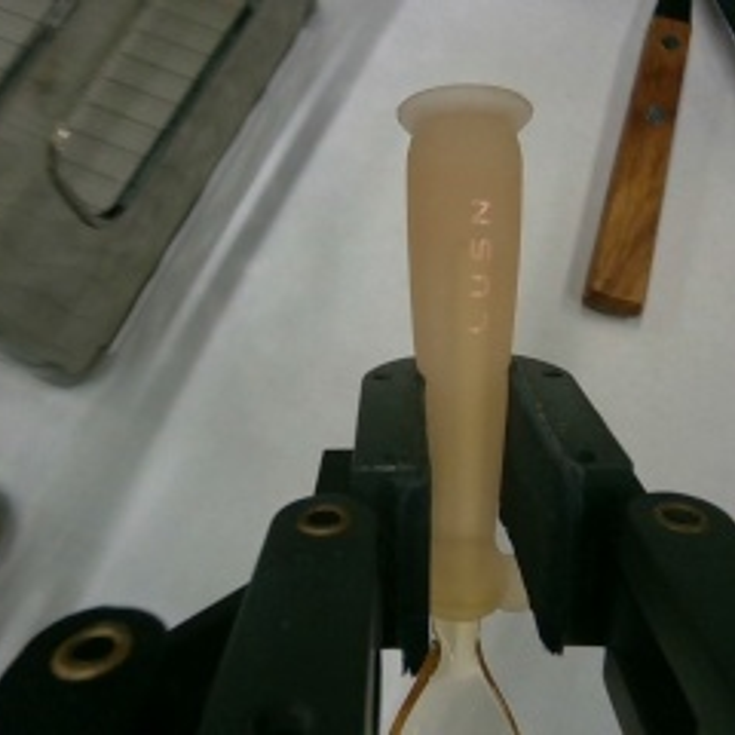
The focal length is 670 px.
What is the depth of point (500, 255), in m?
0.082
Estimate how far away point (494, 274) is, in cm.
8.2
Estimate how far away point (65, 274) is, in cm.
15.0
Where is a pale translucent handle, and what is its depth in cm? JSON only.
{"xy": [463, 120], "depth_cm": 8.3}
